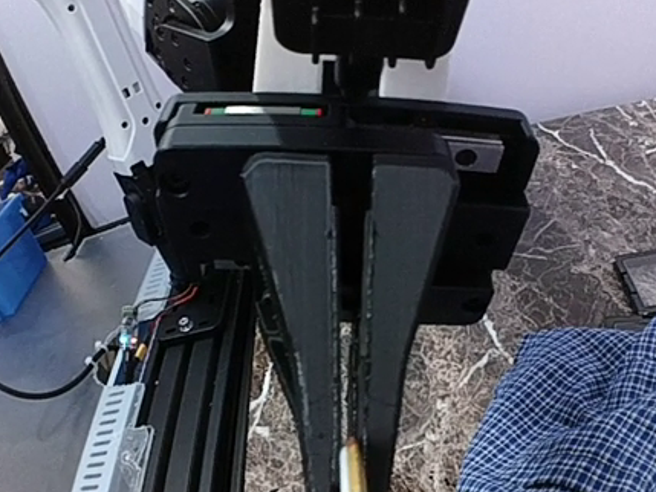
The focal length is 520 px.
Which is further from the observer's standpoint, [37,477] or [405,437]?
[37,477]

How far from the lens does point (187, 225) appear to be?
14.0cm

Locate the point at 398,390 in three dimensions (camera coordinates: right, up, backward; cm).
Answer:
(1.3, -2.7, -9.6)

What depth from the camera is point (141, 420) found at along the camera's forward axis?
393mm

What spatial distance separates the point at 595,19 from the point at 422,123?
60.2 centimetres

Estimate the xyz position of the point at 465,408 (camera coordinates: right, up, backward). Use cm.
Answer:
(8.9, -10.5, -32.0)

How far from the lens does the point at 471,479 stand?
226 millimetres

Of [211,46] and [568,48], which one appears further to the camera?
[568,48]

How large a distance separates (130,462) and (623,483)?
13.07 inches

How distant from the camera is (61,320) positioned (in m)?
0.56

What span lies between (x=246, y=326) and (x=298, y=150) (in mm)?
373

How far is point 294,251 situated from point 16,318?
25.55 inches

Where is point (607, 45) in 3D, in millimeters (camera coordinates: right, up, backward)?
(364, 271, -589)

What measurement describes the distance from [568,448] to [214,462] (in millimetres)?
243

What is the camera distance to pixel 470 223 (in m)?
0.14

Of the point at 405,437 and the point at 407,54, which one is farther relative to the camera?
the point at 405,437

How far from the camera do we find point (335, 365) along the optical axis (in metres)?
0.10

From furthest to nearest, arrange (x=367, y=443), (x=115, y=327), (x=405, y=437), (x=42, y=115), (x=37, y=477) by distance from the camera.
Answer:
1. (x=42, y=115)
2. (x=115, y=327)
3. (x=37, y=477)
4. (x=405, y=437)
5. (x=367, y=443)

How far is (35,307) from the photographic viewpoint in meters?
0.61

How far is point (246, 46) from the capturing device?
0.22 metres

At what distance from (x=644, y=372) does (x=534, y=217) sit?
0.803 ft

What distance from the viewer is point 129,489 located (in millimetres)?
334

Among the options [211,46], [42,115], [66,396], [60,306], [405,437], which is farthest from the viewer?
[42,115]
